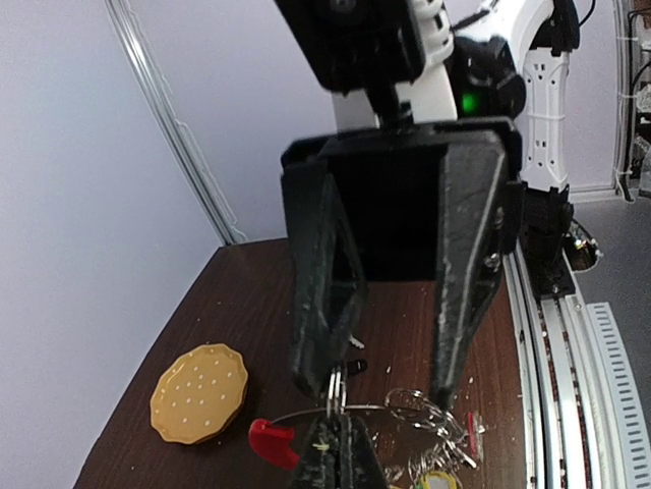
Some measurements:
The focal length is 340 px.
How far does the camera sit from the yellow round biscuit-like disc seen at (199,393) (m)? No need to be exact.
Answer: 0.51
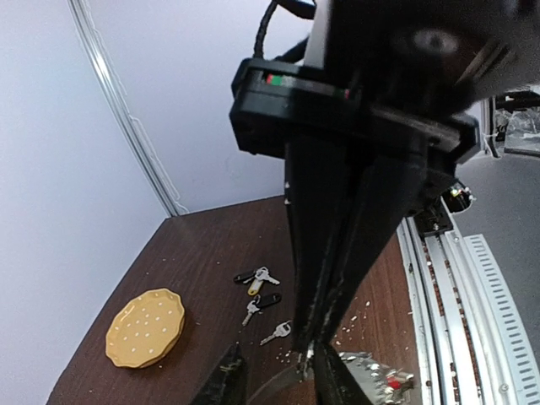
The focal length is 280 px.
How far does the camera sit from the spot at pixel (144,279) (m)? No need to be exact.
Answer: 0.65
